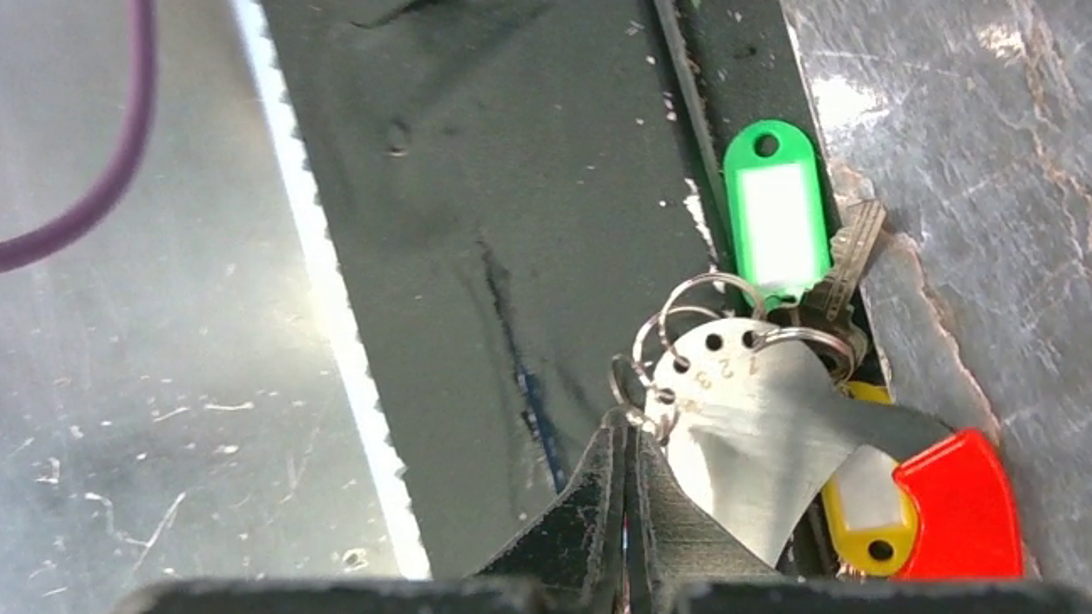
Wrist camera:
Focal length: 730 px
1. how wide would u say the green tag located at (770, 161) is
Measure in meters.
For the green tag located at (770, 161), the width is 0.020 m.
